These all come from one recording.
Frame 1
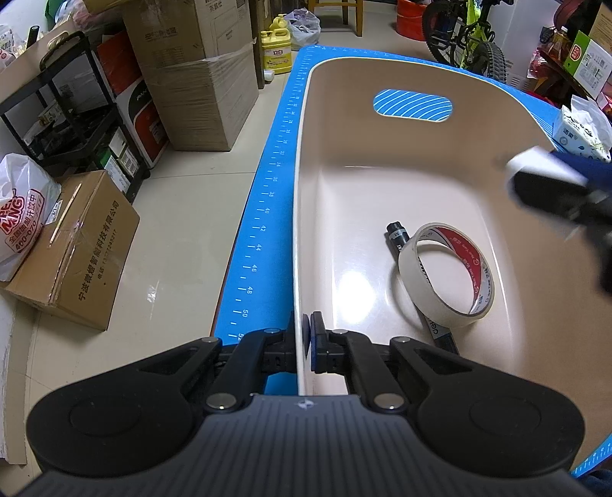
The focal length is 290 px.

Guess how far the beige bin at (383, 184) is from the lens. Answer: 11.1in
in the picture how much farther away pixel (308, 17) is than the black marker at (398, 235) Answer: 40.1in
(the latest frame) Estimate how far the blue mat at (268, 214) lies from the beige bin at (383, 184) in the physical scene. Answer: 4.8in
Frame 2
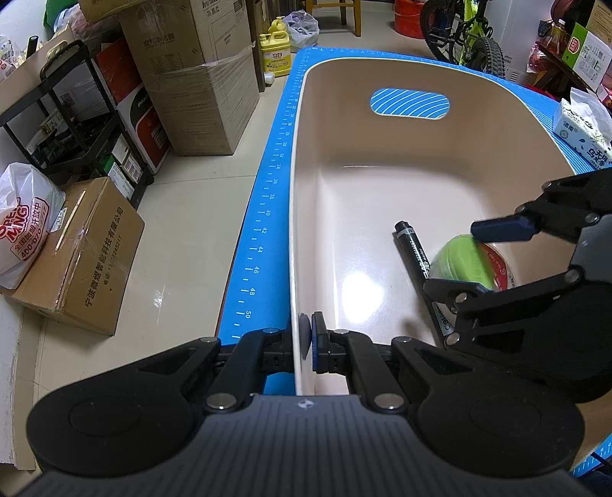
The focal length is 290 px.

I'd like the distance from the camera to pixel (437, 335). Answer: 8.1in
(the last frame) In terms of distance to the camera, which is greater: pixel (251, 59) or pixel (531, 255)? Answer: pixel (251, 59)
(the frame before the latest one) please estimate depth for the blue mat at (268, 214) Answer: 10.5in
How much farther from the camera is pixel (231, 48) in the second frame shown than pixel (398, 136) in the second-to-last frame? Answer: 19.1in
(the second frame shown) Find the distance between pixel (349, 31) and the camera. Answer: 62.4in
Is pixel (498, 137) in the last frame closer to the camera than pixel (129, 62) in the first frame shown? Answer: yes
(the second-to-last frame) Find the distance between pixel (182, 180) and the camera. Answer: 36.0in
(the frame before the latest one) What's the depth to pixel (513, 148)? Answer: 8.1in
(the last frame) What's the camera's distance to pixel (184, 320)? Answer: 27.4in
